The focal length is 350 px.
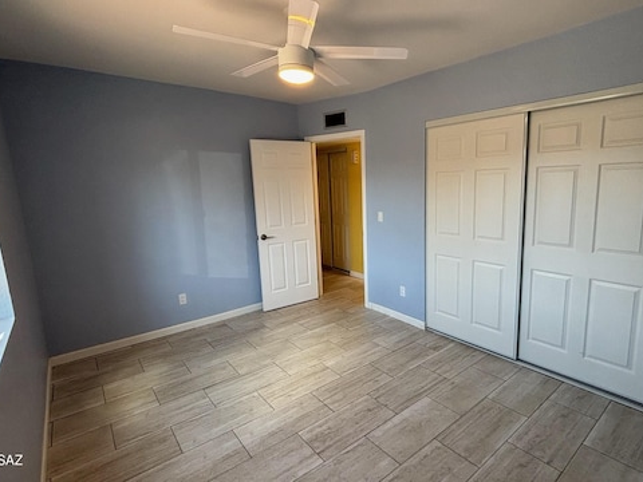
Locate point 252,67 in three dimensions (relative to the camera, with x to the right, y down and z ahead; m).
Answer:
(-0.39, -1.02, 2.12)

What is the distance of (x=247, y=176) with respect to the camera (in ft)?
13.2

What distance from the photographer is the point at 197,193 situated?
372 cm

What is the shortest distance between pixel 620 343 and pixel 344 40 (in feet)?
8.90

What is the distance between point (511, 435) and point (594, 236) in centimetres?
138

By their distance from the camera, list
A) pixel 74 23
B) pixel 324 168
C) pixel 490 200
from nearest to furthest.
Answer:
1. pixel 74 23
2. pixel 490 200
3. pixel 324 168

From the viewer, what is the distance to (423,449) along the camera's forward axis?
1958 mm

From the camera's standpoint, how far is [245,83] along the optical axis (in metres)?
3.43

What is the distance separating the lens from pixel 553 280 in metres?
2.43

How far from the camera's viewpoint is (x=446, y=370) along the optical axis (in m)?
2.72

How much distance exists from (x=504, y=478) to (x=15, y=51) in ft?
13.4

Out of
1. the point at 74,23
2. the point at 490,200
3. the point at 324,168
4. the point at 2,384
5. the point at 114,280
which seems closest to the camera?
the point at 2,384

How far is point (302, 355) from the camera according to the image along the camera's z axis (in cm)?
311

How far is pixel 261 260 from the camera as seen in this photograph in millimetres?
4113

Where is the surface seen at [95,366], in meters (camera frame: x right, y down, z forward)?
(-1.87, 1.05, 3.14)

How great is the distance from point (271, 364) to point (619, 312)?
2560 mm

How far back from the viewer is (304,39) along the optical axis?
5.95 ft

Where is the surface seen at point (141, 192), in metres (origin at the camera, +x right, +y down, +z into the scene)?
(-1.65, -0.45, 3.43)

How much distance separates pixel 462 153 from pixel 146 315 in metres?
3.30

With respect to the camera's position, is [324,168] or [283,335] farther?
[324,168]

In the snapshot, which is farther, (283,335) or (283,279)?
(283,279)

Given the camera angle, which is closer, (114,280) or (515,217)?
(515,217)

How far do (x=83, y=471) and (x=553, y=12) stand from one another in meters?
3.64
